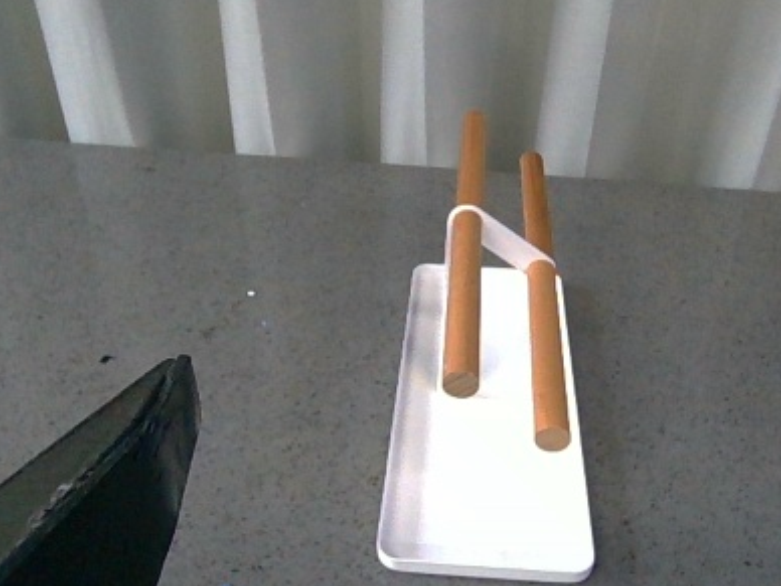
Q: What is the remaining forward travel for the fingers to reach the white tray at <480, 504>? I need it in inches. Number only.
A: 8.3
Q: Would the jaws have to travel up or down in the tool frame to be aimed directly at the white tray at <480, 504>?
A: down
